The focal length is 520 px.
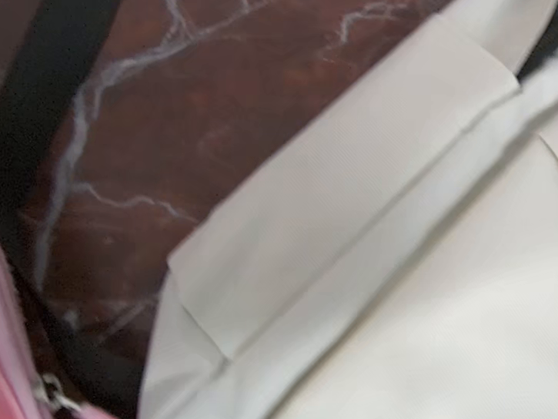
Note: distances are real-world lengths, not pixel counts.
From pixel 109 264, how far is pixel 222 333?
0.075 m

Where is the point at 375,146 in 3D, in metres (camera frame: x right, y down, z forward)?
(0.037, -0.022, 0.187)

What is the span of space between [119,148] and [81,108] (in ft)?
0.077

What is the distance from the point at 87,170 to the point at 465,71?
158mm

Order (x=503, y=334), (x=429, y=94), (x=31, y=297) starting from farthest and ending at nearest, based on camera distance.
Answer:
(x=31, y=297)
(x=429, y=94)
(x=503, y=334)

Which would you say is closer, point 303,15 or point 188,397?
point 188,397

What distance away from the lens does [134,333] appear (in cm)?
22.2

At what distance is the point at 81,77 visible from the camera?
0.245 meters

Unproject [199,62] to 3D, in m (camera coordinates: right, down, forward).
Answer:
(-0.032, -0.061, 0.241)

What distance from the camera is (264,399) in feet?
0.544

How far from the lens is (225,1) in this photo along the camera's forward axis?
0.245 meters

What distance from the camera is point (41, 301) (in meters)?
0.228

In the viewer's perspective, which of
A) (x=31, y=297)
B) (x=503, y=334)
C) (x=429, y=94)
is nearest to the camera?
(x=503, y=334)

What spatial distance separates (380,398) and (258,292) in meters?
0.050

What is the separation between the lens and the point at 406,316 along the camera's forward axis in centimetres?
16.8

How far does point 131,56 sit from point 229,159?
0.062m

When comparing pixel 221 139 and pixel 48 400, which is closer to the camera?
pixel 48 400

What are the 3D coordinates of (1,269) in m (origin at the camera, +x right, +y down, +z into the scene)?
(-0.086, 0.018, 0.197)

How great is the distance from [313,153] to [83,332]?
0.111 meters

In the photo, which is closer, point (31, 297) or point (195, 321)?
point (195, 321)

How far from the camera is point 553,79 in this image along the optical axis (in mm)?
184

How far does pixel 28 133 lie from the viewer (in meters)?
0.240

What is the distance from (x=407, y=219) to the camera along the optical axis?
0.582 ft
